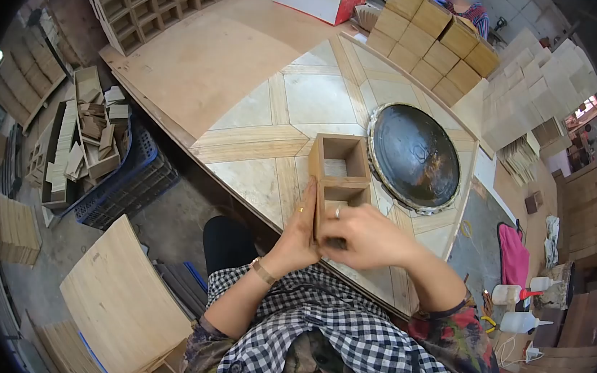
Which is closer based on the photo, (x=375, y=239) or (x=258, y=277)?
(x=375, y=239)

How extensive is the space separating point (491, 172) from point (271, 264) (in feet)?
2.498

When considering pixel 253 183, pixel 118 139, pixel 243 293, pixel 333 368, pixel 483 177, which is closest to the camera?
pixel 333 368

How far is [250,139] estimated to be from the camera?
17.70 inches

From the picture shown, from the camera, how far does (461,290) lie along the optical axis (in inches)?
9.34

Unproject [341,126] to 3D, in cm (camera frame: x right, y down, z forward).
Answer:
(9.8, -13.7, 49.0)

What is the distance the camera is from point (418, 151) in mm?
492

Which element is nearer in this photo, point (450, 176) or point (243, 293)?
point (243, 293)

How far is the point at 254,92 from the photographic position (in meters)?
0.489

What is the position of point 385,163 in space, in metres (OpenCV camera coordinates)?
(0.191, -0.051, 0.461)

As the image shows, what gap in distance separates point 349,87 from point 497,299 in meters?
0.754

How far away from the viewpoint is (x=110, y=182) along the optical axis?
0.683 m

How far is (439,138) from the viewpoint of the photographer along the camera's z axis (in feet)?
1.698

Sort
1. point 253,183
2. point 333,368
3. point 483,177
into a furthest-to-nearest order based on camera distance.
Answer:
point 483,177 > point 253,183 > point 333,368

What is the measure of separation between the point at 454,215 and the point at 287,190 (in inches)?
17.00

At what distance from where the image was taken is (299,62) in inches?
21.17

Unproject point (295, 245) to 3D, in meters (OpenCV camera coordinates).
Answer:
(-0.005, 0.088, 0.325)

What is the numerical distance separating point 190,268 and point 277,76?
3.076ft

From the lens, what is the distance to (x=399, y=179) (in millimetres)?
457

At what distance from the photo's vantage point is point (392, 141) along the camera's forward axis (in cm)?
48.2

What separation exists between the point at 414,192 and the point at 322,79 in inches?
14.35

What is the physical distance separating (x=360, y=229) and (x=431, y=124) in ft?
1.571
